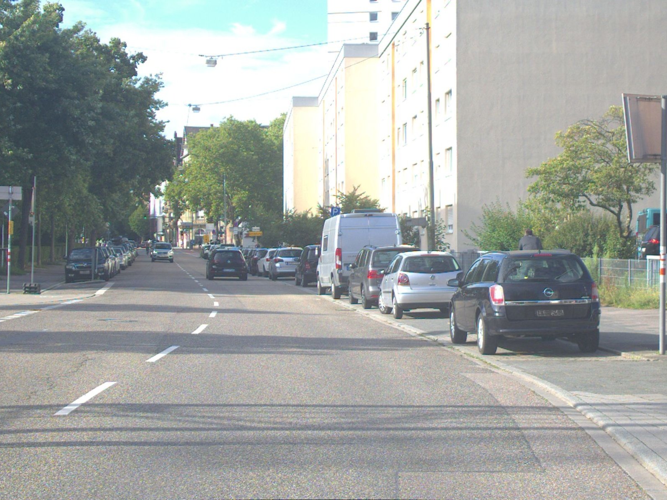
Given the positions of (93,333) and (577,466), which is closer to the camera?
(577,466)

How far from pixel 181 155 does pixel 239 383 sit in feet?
193

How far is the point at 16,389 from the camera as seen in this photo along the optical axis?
48.3ft

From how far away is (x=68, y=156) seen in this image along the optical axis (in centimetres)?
4746

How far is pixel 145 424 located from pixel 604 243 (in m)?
32.2

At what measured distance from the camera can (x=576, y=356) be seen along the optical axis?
20311 mm

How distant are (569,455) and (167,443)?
2.94m

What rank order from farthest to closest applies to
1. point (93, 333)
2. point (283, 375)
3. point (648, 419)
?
point (93, 333), point (283, 375), point (648, 419)

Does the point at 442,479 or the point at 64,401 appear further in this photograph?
the point at 64,401

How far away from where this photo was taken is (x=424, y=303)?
31.0m

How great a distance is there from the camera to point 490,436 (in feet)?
36.8

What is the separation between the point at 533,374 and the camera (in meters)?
17.4

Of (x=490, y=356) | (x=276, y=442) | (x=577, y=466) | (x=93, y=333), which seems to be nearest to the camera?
(x=577, y=466)

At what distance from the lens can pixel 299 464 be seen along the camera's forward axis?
947cm

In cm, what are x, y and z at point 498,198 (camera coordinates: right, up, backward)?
(772, 236, -6673)

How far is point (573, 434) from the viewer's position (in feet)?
37.2

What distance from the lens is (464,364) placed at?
19.0 m

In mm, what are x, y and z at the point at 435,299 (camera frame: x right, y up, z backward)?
(2203, -1074, -31003)

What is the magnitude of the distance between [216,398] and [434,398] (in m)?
2.24

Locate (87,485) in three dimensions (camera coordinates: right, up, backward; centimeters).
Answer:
(-150, -143, -872)

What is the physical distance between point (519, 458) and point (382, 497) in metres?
1.86

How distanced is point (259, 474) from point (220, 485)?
0.57m

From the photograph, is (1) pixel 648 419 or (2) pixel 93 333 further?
(2) pixel 93 333
